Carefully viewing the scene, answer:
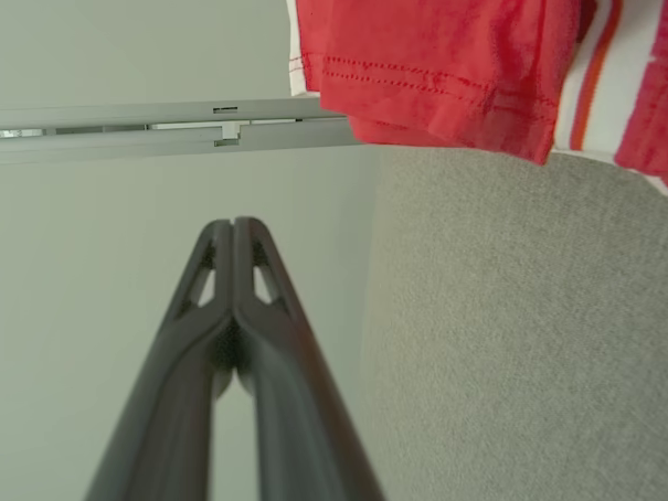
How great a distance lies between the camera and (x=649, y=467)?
176mm

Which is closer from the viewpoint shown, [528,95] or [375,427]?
[528,95]

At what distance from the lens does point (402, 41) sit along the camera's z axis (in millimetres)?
147

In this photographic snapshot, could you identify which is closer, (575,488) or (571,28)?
(571,28)

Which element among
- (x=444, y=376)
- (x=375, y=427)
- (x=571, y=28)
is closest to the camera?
(x=571, y=28)

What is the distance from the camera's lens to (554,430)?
0.215 m

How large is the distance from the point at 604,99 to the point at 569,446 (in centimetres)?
12.9

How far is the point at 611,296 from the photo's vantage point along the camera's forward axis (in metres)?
0.178

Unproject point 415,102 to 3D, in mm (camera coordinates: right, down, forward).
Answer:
(21, -40, 149)

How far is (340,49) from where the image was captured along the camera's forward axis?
159 mm

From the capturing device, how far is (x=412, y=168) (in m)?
0.301

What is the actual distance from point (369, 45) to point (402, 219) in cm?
18.0

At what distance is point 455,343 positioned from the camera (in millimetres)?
278

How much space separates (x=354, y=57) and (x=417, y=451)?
25.7cm

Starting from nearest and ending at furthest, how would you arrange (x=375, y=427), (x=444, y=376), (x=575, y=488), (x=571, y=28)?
1. (x=571, y=28)
2. (x=575, y=488)
3. (x=444, y=376)
4. (x=375, y=427)

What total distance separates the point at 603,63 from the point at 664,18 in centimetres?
1.3

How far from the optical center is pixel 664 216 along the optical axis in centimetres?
15.4

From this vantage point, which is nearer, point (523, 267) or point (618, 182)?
point (618, 182)

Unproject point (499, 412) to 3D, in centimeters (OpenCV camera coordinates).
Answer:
(6.5, 6.5, 24.8)

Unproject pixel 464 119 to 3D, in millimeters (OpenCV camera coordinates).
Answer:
(31, -32, 139)

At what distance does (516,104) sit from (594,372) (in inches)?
3.75

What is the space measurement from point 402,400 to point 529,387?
5.66 inches

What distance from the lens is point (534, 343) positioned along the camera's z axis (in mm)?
218
